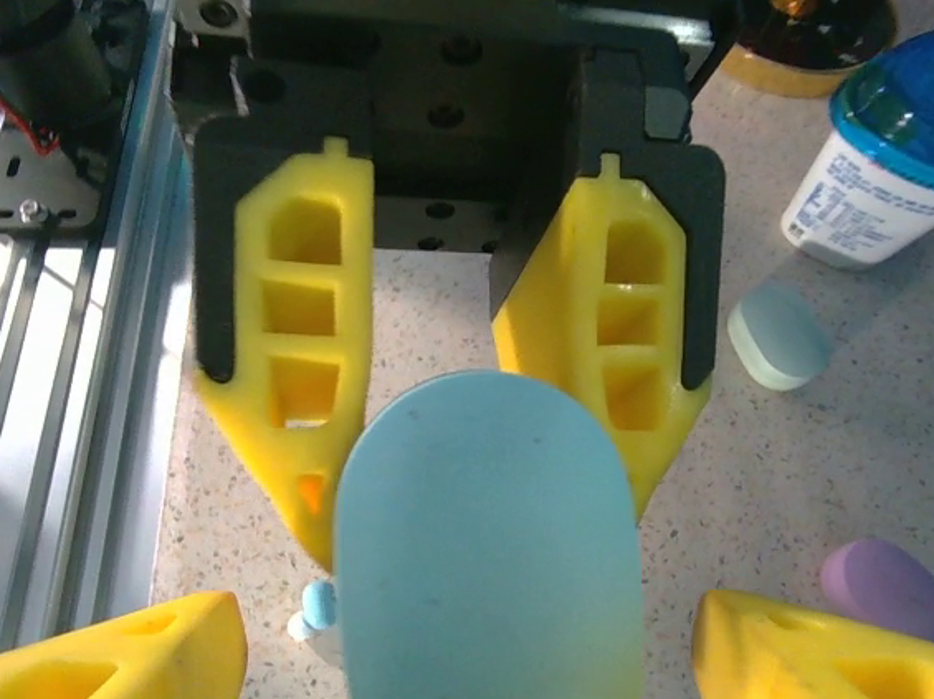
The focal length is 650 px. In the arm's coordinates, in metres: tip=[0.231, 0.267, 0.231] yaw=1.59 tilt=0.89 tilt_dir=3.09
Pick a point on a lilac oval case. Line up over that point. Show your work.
Lilac oval case: at (890, 590)
Going straight down, the gripper lands at: (468, 625)
Error right in the picture ~ 0.212 m
Error up in the picture ~ 0.029 m
Picture right, in the arm's axes = (cos(yaw), sin(yaw)) = (cos(1.59), sin(1.59)) = (-0.019, 1.000)
Picture up, in the arm's axes = (-sin(yaw), cos(yaw)) = (-1.000, -0.019)
Move = error right * picture right + error up * picture up = 0.212 * (-0.019, 1.000) + 0.029 * (-1.000, -0.019) = (-0.033, 0.211) m
New position = tip + move = (0.231, 0.267) + (-0.033, 0.211) = (0.198, 0.478) m
Distance to move = sqrt((-0.033)**2 + 0.211**2) = 0.214 m
Lined up already (within 0.02 m)? 0.214 >= 0.02, so no
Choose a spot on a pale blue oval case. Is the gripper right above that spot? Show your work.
Pale blue oval case: at (779, 337)
Going straight down, the gripper lands at: (468, 625)
Error right in the picture ~ 0.187 m
Error up in the picture ~ 0.160 m
Picture right, in the arm's axes = (cos(yaw), sin(yaw)) = (cos(1.59), sin(1.59)) = (-0.019, 1.000)
Picture up, in the arm's axes = (-sin(yaw), cos(yaw)) = (-1.000, -0.019)
Move = error right * picture right + error up * picture up = 0.187 * (-0.019, 1.000) + 0.160 * (-1.000, -0.019) = (-0.164, 0.184) m
New position = tip + move = (0.231, 0.267) + (-0.164, 0.184) = (0.067, 0.451) m
Distance to move = sqrt((-0.164)**2 + 0.184**2) = 0.246 m
Lined up (within 0.02 m)? 0.246 >= 0.02, so no
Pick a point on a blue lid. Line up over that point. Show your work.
Blue lid: at (903, 147)
Going straight down, the gripper lands at: (468, 625)
Error right in the picture ~ 0.222 m
Error up in the picture ~ 0.224 m
Picture right, in the arm's axes = (cos(yaw), sin(yaw)) = (cos(1.59), sin(1.59)) = (-0.019, 1.000)
Picture up, in the arm's axes = (-sin(yaw), cos(yaw)) = (-1.000, -0.019)
Move = error right * picture right + error up * picture up = 0.222 * (-0.019, 1.000) + 0.224 * (-1.000, -0.019) = (-0.228, 0.218) m
New position = tip + move = (0.231, 0.267) + (-0.228, 0.218) = (0.003, 0.485) m
Distance to move = sqrt((-0.228)**2 + 0.218**2) = 0.315 m
Lined up already (within 0.02 m)? 0.315 >= 0.02, so no
